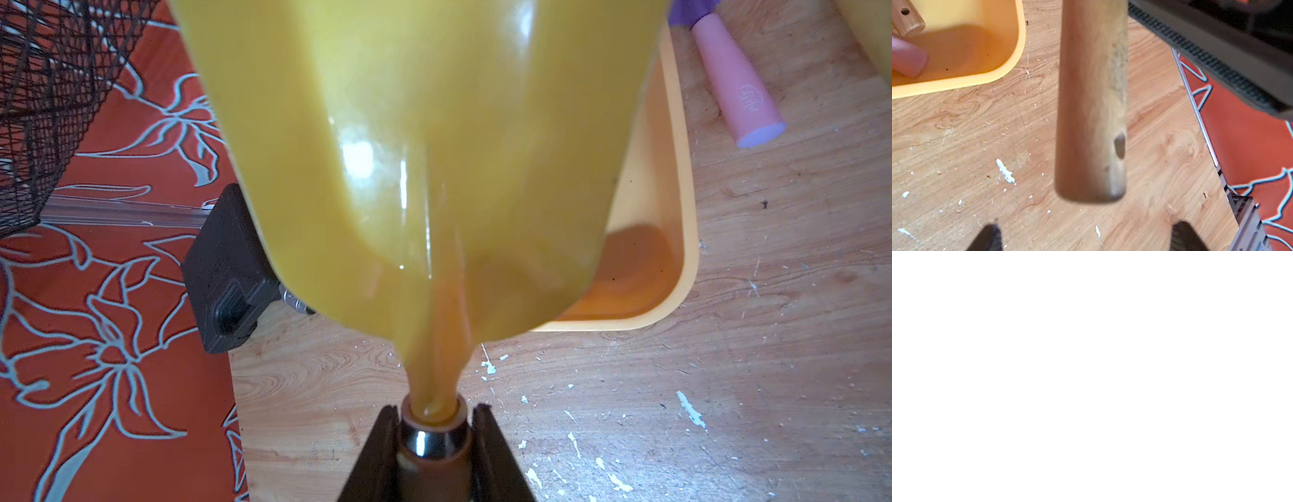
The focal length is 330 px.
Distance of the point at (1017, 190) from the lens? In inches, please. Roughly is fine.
14
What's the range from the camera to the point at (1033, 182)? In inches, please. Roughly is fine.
15
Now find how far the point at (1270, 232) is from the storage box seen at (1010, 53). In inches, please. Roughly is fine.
25
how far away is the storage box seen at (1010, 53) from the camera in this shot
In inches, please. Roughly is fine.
11
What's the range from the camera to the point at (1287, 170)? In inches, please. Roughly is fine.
25
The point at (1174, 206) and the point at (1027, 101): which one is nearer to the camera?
point at (1027, 101)
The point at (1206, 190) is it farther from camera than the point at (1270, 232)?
no
